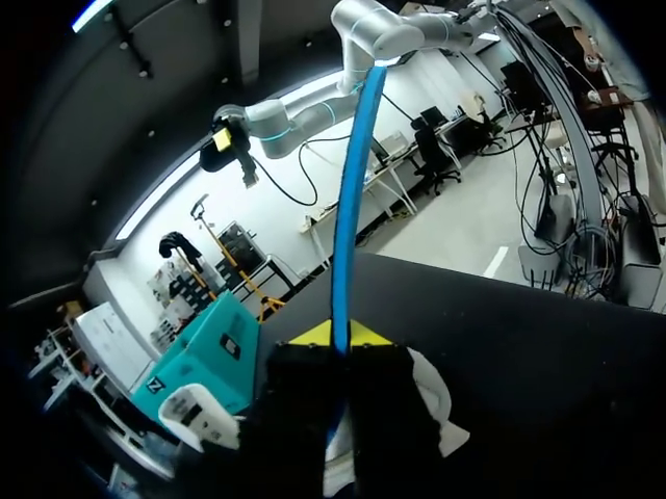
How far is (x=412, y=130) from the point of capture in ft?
11.579

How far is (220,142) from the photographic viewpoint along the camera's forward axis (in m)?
0.279

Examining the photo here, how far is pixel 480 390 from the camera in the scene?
0.131 meters

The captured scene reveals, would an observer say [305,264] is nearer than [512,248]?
No

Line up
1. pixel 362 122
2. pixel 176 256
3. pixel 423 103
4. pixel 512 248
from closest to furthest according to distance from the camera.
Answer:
pixel 362 122 → pixel 512 248 → pixel 176 256 → pixel 423 103

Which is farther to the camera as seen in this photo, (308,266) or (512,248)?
(308,266)

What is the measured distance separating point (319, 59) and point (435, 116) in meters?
2.284

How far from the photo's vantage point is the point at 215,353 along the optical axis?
33.0 centimetres

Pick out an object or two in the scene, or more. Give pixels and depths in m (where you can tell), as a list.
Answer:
- insole (349, 187): 0.085 m
- shoe (432, 399)

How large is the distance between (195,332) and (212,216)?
2.639 m

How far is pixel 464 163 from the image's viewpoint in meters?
3.244

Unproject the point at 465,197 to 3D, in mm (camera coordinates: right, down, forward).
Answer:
(1527, -570, 2264)

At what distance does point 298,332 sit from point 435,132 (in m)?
3.564

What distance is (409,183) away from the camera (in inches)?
138.70

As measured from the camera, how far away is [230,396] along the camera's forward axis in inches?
11.24

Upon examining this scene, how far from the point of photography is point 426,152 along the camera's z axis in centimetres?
263.9

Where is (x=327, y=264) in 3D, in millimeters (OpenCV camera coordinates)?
(-160, 301, 3293)

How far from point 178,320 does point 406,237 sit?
3.431m
